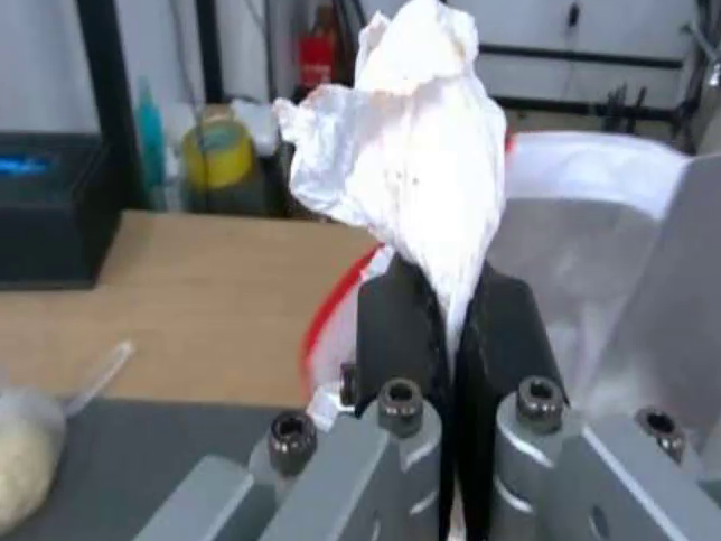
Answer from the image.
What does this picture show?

A gripper with two dark fingers is holding a crumpled white piece of paper or tissue above a work area with a wooden surface and a white container with a red edge.

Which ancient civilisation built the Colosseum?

The Romans

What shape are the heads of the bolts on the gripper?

The bolt heads are round, with a recess in the middle.

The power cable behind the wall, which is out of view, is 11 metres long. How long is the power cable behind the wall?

11 metres

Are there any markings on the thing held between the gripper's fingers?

Yes, it has a few small dark specks on it.

Q: distance between the point at <112, 357> and the crumpled white tissue at <418, 166>? (in centimetres)

55.2

